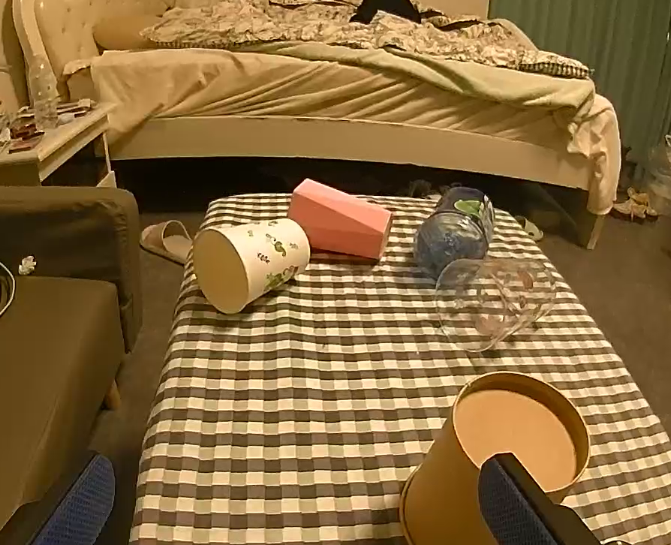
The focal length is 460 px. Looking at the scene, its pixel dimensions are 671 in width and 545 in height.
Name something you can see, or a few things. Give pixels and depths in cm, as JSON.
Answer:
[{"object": "checkered counter", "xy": [312, 413], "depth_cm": 29.5}]

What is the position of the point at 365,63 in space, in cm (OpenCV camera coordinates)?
(10.4, -65.5, 134.2)

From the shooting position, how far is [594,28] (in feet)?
8.340

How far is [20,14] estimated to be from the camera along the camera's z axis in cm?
101.6

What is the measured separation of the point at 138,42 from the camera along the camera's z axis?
1.380 metres

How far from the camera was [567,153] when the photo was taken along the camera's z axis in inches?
57.88

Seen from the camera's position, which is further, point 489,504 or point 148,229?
point 148,229

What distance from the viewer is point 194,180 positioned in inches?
70.30

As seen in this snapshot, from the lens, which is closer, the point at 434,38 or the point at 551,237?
the point at 434,38

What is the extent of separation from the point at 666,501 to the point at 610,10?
3.471 meters

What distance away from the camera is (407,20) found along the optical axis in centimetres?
176.0

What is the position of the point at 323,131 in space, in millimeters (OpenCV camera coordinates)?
(-33, -443, 1409)

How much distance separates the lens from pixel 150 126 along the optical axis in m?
1.346

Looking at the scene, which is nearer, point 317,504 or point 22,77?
point 317,504

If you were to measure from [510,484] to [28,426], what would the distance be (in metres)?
0.594

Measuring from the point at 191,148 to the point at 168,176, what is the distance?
43.7 centimetres

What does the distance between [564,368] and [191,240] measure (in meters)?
1.247

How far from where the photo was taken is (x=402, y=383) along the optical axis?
0.326 m
